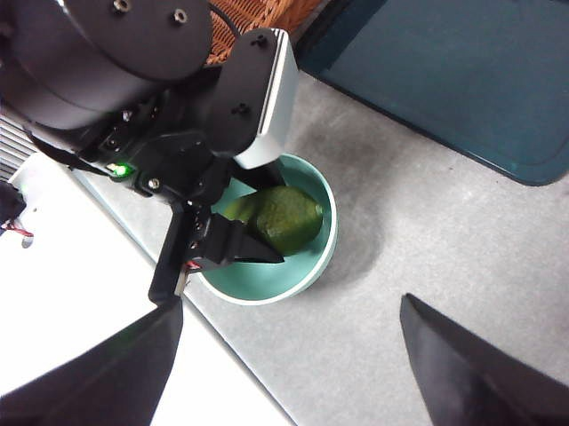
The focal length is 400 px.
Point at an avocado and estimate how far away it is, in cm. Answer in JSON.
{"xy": [283, 217], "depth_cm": 27.7}
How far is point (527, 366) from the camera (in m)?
0.080
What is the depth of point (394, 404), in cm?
28.0
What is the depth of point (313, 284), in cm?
32.8
